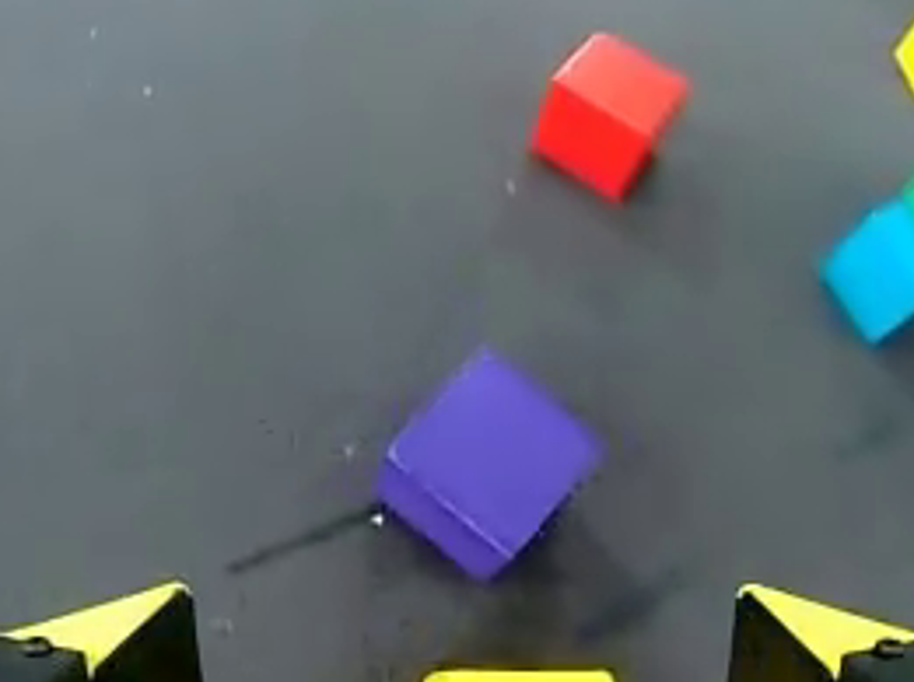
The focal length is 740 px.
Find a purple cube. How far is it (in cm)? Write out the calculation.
Location: (488, 456)
Opposite edges: (421, 411), (547, 522)
Apparent span = sqrt((547 - 421)^2 + (522 - 411)^2) = 168 px
True span ≈ 3.0 cm
Distance from the camera = focal length * true span / apparent span = 740 * 3.0 / 168 = 13.2 cm
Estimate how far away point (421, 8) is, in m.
0.230
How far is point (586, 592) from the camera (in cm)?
15.3
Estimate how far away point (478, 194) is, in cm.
19.7
